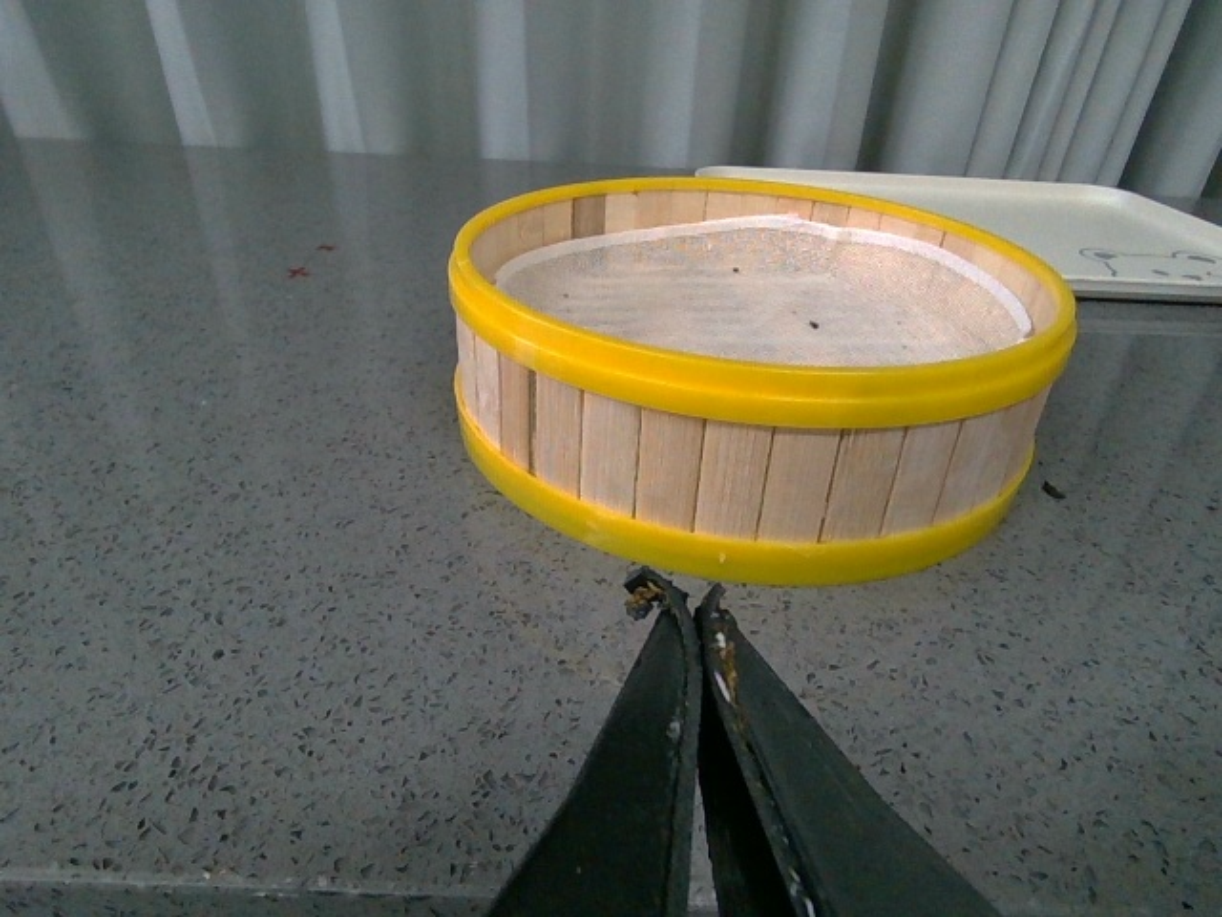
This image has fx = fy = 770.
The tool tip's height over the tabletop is 0.073 meters.
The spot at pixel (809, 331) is 0.028 meters above the tabletop.
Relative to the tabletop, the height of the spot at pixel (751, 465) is 0.039 meters.
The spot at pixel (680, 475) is 0.032 meters above the tabletop.
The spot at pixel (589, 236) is 0.044 meters above the tabletop.
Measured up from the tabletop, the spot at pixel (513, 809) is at 0.000 meters.
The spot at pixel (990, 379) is 0.062 meters above the tabletop.
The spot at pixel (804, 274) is 0.031 meters above the tabletop.
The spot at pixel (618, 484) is 0.024 meters above the tabletop.
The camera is 0.145 meters above the tabletop.
